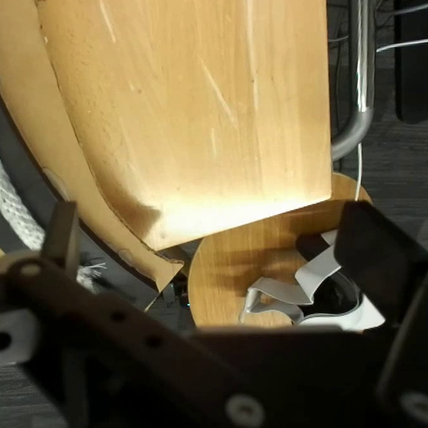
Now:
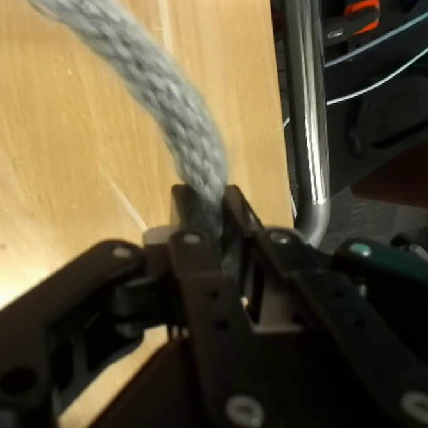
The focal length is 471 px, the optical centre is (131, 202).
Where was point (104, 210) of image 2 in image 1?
[197, 82]
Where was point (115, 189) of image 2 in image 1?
[205, 70]
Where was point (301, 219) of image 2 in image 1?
[345, 120]
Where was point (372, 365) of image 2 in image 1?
on the gripper
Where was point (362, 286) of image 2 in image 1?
on the gripper
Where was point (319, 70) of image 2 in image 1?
[375, 10]
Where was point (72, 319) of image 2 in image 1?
on the gripper
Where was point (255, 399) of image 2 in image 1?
on the gripper
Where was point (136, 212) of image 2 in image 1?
[216, 87]
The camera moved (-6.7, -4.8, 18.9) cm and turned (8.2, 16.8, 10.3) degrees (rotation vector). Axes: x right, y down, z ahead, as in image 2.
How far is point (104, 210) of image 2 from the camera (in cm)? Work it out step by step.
In image 1: (197, 82)
Lens distortion: small
Without the rotation = (197, 82) rotated by (-8.2, -16.8, -10.3) degrees = (42, 154)
Parallax in x = 42 - 104 = -62 px
Pixels from centre = 42 - 131 = -89 px
Depth = (focal length · move right - pixels from centre · move ahead) / parallax = (471 · (-6.7) - (-89) · 18.9) / (-62) = (-3155.7 - (-1682.1)) / (-62) = -1473.6 / (-62) = 23.8 cm
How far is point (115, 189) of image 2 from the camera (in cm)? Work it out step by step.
In image 1: (205, 70)
Lens distortion: small
Without the rotation = (205, 70) rotated by (-8.2, -16.8, -10.3) degrees = (48, 142)
Parallax in x = 48 - 115 = -67 px
Pixels from centre = 48 - 131 = -83 px
Depth = (focal length · move right - pixels from centre · move ahead) / parallax = (471 · (-6.7) - (-83) · 18.9) / (-67) = (-3155.7 - (-1568.7)) / (-67) = -1587 / (-67) = 23.7 cm
